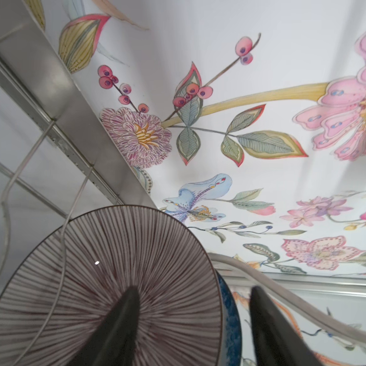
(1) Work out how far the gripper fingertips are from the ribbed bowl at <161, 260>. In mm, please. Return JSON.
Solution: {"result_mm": 50}
